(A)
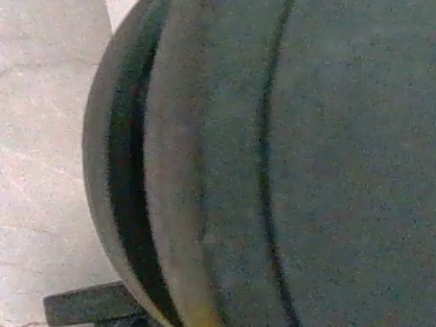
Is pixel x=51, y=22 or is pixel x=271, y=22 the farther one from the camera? pixel x=51, y=22
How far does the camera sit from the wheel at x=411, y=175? 4.8 centimeters
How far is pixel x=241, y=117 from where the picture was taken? 4.5 centimeters
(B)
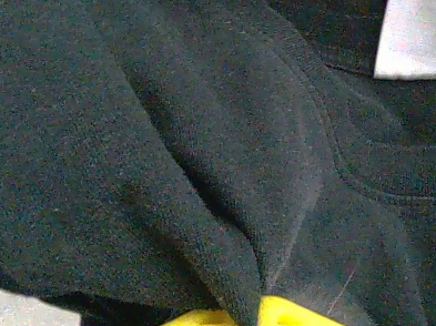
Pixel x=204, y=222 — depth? 8.2 centimeters
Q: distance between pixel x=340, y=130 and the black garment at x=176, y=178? 9.3 centimeters
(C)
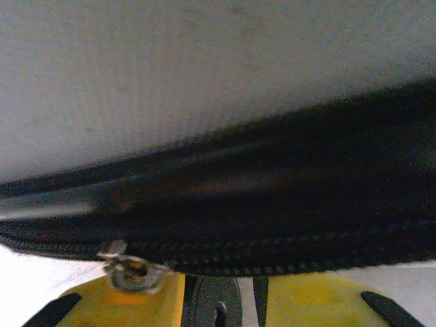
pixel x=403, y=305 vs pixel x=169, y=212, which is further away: pixel x=403, y=305
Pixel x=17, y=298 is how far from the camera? 24.6 centimeters
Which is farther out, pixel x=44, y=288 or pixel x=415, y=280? pixel x=44, y=288
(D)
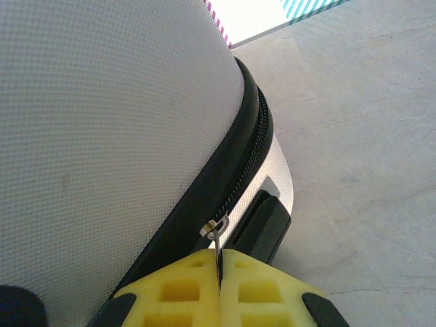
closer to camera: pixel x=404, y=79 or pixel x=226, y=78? pixel x=226, y=78
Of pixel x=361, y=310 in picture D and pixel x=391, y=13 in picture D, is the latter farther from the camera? yes
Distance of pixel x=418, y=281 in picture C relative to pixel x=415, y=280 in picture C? 0.1 centimeters
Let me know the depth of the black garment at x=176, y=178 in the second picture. 8.5 centimeters
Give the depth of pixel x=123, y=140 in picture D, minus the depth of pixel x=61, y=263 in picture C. -16.5 centimeters
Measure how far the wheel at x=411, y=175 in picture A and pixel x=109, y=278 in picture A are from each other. 21.6 centimeters
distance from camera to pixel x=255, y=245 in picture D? 12.2 centimeters
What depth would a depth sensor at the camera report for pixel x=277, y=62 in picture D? 32.3 centimeters
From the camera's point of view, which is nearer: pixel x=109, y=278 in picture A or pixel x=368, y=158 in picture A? pixel x=368, y=158 in picture A
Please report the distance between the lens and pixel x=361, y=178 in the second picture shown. 16.0 centimeters
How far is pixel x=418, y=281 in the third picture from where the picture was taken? 12.7 centimeters
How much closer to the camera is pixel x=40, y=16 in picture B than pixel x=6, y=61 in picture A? 16.3 centimeters
